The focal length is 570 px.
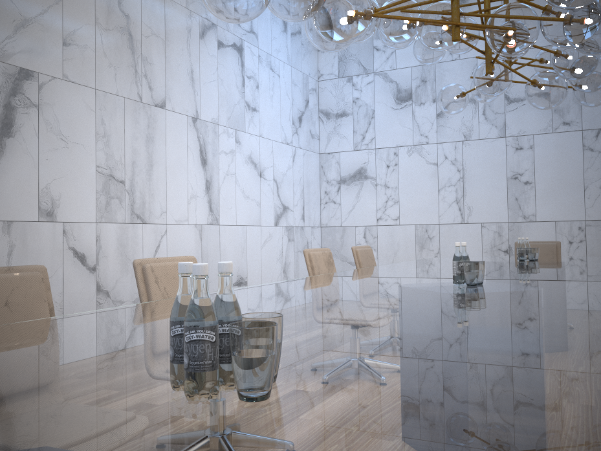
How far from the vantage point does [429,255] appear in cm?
892

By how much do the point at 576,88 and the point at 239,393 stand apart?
169 inches

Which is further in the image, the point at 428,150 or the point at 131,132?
the point at 428,150

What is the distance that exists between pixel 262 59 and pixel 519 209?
4.28 meters

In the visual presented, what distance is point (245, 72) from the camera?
7700 mm

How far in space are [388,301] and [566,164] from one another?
6870 millimetres

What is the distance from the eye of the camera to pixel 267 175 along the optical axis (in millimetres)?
8167

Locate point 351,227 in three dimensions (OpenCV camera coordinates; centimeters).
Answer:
(84, 3, 951)

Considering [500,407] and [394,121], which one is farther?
[394,121]

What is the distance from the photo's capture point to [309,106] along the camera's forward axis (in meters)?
9.48

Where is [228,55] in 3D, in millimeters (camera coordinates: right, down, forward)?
(-932, -2187, 7327)

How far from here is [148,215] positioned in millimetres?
5926

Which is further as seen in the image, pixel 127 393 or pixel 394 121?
pixel 394 121

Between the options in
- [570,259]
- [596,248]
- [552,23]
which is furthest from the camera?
[596,248]

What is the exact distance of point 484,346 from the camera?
4.28ft

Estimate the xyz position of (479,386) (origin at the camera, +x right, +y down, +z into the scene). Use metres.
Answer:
(0.30, 0.27, 0.96)

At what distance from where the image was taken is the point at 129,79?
571 cm

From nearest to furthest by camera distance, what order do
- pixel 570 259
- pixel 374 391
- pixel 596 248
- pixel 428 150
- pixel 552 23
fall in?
pixel 374 391
pixel 552 23
pixel 570 259
pixel 596 248
pixel 428 150

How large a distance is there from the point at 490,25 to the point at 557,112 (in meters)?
5.95

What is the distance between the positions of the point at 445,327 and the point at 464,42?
2698 mm

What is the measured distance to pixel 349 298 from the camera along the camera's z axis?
2.34 meters

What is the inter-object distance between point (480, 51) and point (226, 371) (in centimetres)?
345

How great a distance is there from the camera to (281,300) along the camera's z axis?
2301 mm
